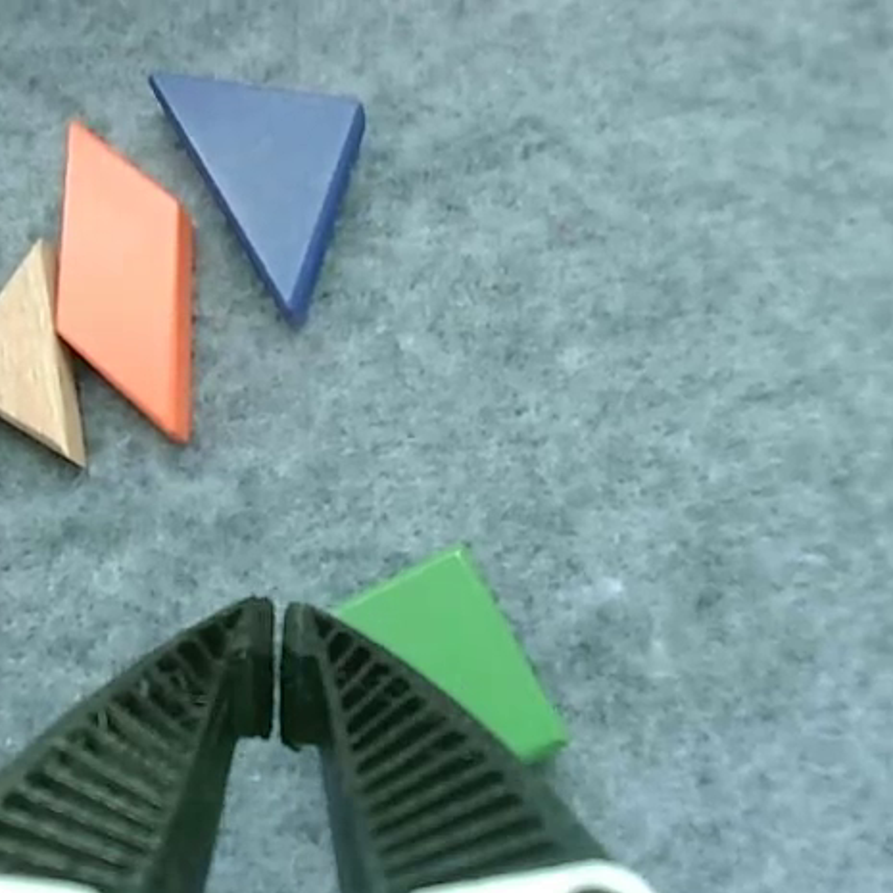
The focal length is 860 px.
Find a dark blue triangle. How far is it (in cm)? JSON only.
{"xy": [275, 150], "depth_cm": 17.0}
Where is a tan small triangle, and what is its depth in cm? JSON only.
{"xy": [10, 367], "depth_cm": 16.5}
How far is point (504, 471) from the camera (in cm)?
15.5
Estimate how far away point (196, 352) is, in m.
0.171
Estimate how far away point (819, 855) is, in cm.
13.0
